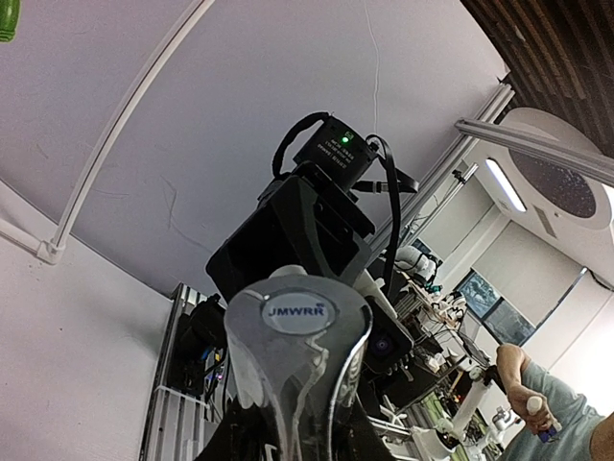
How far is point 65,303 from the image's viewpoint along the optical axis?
1.537 ft

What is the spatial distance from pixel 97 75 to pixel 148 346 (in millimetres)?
539

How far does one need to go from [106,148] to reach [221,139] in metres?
0.235

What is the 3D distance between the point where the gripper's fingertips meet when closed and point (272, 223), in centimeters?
10.0

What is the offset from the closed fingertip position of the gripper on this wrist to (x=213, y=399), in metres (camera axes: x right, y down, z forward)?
(-0.157, 0.269, 0.437)

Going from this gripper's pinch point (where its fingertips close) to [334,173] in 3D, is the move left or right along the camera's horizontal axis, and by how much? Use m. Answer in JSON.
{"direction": "right", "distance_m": 0.028}

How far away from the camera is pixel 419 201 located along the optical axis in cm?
70.7

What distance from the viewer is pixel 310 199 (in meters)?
0.179

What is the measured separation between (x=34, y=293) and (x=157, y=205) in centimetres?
31.6

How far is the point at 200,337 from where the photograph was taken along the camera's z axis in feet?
1.810

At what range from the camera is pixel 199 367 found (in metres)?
0.565

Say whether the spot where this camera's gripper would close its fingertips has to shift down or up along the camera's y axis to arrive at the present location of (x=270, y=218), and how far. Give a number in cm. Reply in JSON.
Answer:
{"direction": "up", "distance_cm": 5.5}

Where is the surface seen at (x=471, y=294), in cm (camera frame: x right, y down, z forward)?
(280.7, 113.1, 473.2)

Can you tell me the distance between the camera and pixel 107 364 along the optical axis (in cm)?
44.2

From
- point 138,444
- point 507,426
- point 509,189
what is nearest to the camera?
point 138,444

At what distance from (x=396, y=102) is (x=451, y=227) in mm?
4714

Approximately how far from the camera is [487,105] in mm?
658

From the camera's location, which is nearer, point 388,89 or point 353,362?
point 353,362

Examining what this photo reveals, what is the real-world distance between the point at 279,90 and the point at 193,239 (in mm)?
365

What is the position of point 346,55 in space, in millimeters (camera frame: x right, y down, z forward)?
(95, -335, 584)

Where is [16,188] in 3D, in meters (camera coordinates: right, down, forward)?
(-0.647, -0.082, 0.553)

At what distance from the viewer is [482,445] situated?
8.639ft

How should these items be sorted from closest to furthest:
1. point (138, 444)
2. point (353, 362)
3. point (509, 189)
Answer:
point (353, 362)
point (138, 444)
point (509, 189)

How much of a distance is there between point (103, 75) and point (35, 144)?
223 mm

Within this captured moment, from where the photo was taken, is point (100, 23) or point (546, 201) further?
point (546, 201)

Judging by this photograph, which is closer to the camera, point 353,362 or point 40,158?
point 353,362

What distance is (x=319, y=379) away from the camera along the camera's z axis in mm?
63
